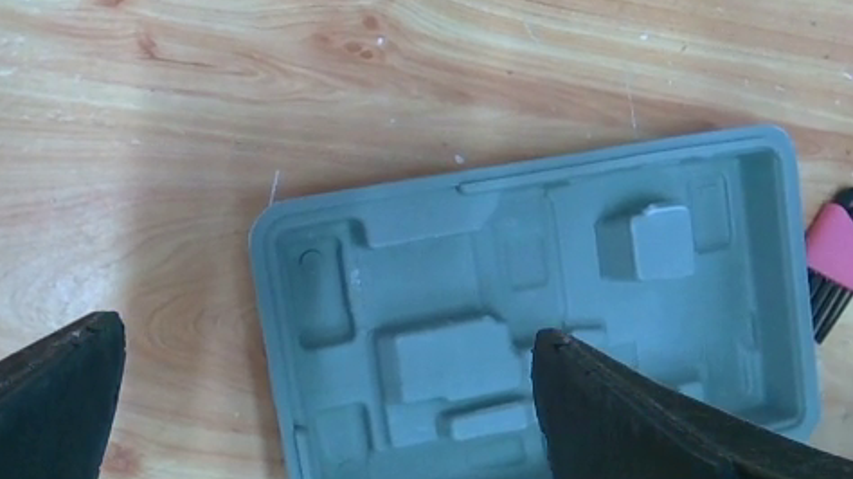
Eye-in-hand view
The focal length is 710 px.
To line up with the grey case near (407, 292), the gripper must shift right.
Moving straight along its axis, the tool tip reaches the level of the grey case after 6.4 centimetres.
